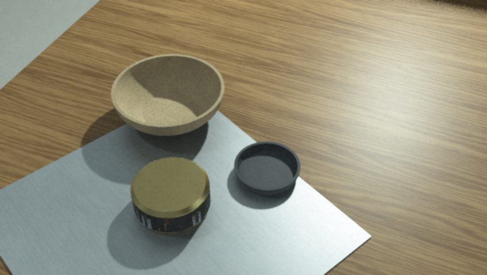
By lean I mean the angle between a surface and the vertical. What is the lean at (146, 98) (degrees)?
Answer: approx. 60 degrees
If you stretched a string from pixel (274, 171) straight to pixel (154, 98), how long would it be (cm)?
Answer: approx. 20cm
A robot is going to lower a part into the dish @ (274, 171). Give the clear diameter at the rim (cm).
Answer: approx. 7cm
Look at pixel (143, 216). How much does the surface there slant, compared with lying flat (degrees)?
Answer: approx. 90 degrees
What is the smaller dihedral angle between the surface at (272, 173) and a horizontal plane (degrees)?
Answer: approx. 0 degrees
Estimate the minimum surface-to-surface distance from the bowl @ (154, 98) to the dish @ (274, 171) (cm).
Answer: approx. 6cm
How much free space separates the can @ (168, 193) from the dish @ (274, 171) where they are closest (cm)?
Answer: approx. 4cm
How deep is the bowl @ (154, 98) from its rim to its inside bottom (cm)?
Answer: approx. 4cm
